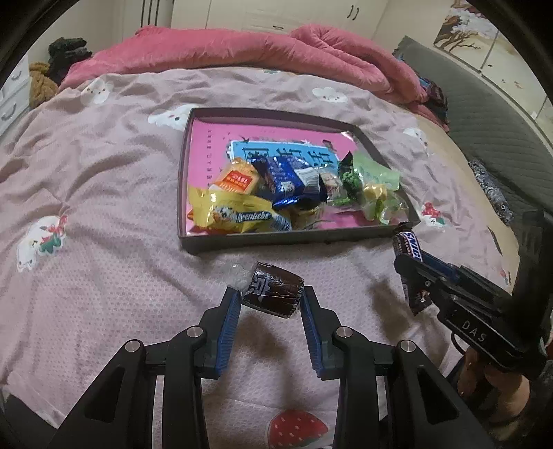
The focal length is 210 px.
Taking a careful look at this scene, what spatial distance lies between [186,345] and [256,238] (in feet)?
0.401

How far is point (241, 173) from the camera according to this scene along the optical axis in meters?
0.217

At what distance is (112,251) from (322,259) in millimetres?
206

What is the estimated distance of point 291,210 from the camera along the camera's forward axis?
0.205m

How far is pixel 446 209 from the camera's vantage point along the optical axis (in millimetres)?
339

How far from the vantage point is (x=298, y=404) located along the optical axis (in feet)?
0.450

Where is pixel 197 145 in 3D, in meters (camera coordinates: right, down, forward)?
(-0.101, -0.122, 0.256)

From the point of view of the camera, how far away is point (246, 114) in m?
0.296

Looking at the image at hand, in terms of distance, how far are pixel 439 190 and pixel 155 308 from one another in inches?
21.41

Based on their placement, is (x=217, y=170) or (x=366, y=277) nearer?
(x=366, y=277)

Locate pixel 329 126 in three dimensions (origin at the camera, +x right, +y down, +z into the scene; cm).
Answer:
(10.4, -20.1, 34.3)

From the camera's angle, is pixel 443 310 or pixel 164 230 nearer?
pixel 443 310

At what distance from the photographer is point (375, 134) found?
369 mm

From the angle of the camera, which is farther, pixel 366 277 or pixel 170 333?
pixel 366 277

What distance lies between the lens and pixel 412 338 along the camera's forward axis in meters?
0.178

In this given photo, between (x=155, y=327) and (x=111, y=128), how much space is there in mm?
311

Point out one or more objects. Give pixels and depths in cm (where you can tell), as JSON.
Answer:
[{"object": "grey upholstered panel", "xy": [490, 131]}, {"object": "pink patterned bedspread", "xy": [103, 207], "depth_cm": 17.9}, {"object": "small dark-brown wrapped candy", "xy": [272, 294], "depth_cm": 10.8}, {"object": "dark shallow box", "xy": [297, 238], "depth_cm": 19.8}, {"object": "blue packet", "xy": [286, 180], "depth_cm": 19.4}, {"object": "yellow packet", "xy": [235, 214], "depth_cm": 16.9}]

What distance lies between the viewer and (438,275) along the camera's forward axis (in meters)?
0.128
